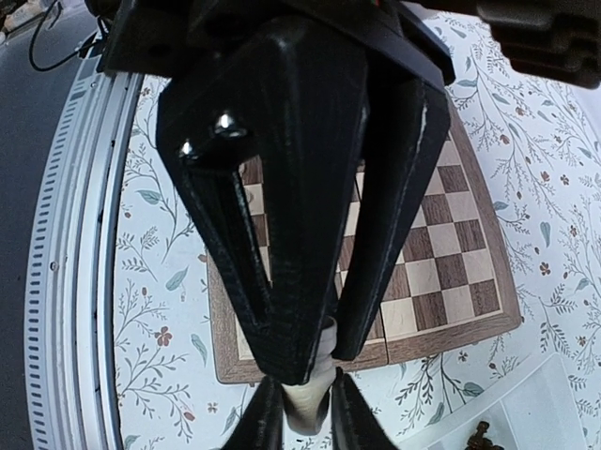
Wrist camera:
[request] How far must I translate sideways so my jaws align with the board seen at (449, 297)? Round it.
[reply] right 0.13 m
[request] Along the viewing direction, how far away is the board? Round it.
[reply] 0.26 m
